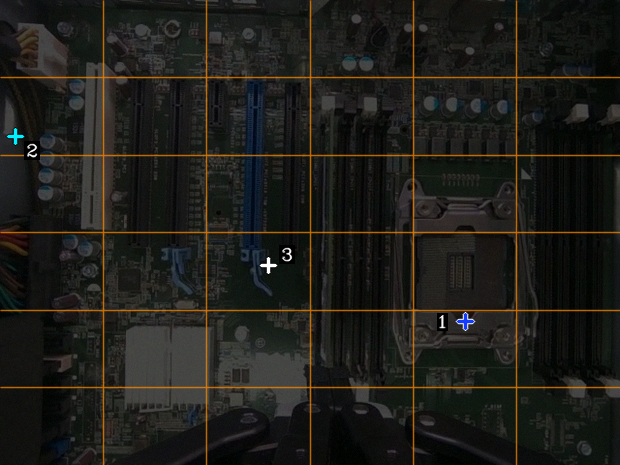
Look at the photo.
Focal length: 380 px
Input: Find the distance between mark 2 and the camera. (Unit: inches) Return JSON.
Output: {"result_in": 7.7}
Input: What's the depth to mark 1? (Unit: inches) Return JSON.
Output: {"result_in": 8.3}
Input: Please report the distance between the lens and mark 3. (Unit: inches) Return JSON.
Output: {"result_in": 8.3}
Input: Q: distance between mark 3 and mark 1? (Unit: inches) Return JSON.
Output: {"result_in": 4.5}
